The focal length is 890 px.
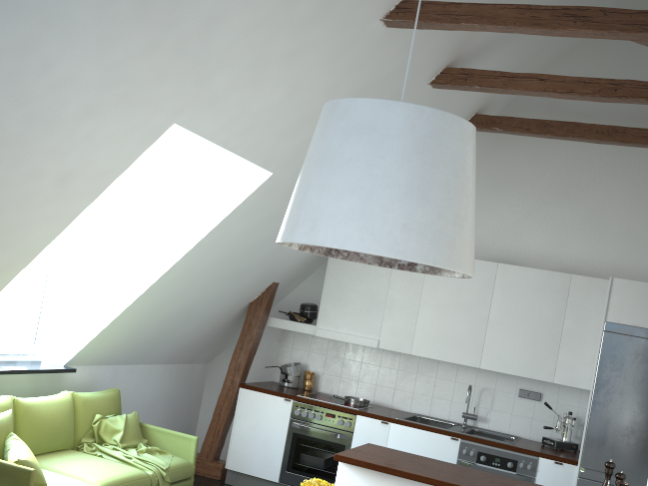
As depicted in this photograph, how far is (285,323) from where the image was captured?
8.15 m

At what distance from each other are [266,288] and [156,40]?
419 cm

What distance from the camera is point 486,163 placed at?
26.8 feet

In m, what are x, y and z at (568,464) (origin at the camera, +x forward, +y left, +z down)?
(6.93, -1.89, 1.72)

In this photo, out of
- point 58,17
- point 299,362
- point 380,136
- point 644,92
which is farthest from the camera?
point 299,362

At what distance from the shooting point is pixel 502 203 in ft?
26.5

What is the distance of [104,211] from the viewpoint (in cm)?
655

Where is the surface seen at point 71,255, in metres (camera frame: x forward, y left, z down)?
(6.60, 1.91, 0.10)

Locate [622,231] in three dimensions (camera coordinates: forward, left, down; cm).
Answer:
(773, -255, -10)

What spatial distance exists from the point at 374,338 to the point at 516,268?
4.46 ft

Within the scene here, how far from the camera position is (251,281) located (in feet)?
25.1

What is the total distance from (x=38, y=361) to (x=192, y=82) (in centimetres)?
293

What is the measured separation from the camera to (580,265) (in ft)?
25.6

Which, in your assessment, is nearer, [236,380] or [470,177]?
[470,177]

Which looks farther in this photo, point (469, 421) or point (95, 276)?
point (469, 421)

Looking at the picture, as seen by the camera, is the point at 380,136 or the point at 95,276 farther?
the point at 95,276

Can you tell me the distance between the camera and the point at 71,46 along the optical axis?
12.4ft

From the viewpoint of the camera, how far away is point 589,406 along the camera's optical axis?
272 inches

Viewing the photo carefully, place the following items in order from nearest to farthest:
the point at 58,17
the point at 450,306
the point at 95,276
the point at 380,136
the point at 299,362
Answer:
the point at 380,136
the point at 58,17
the point at 95,276
the point at 450,306
the point at 299,362

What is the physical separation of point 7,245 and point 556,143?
200 inches

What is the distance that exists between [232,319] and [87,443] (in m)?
2.28

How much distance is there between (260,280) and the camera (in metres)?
7.79

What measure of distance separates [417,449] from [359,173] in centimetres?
491
